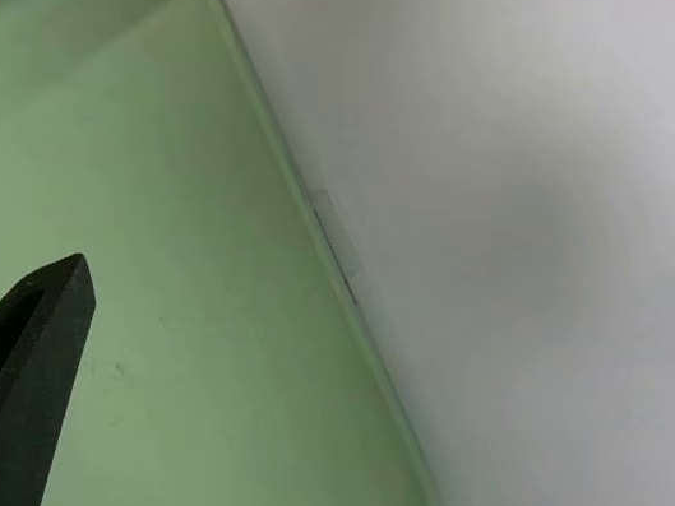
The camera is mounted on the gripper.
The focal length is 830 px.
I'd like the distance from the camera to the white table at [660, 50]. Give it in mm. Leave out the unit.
243
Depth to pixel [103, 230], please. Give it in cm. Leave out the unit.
32.4
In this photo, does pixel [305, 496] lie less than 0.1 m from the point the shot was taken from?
no
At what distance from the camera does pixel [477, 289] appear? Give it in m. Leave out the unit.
0.269
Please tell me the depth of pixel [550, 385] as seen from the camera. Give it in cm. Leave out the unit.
26.2
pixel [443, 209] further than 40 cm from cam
no
